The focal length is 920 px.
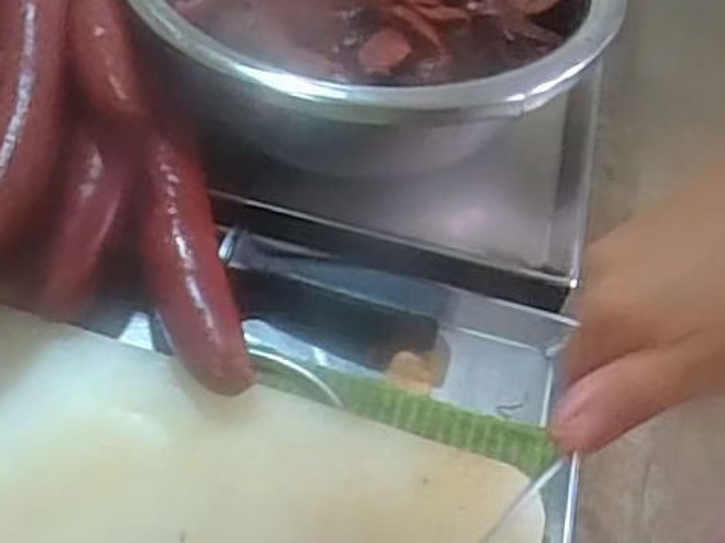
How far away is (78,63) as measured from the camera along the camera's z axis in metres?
0.448

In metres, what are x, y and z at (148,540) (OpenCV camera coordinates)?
(-0.091, 0.113, 0.389)

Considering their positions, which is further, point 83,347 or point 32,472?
point 83,347

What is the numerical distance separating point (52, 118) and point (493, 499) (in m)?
0.269

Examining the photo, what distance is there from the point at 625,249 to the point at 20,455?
10.61 inches

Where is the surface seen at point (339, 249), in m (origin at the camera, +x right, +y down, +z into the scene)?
(-0.013, -0.013, 0.515)

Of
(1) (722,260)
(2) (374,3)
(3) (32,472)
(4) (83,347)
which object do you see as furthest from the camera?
(2) (374,3)

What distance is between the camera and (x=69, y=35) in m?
0.458

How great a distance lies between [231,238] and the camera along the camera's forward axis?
480 mm

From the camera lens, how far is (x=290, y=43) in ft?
1.668

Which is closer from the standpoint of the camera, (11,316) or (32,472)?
(32,472)

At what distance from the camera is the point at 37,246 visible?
453 millimetres

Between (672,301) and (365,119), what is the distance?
0.188m

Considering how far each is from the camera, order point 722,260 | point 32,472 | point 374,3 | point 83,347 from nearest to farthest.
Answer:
point 722,260 → point 32,472 → point 83,347 → point 374,3

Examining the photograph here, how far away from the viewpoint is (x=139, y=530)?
0.391 meters

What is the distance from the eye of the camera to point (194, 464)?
0.413 metres

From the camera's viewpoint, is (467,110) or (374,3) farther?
(374,3)

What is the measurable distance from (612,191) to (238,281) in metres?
1.537

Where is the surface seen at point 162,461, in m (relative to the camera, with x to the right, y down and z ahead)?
(-0.090, 0.085, 0.412)

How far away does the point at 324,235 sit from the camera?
0.520 metres

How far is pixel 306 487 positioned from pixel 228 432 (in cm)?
4.4

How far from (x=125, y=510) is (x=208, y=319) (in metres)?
0.092

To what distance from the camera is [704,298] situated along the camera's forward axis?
1.016 feet
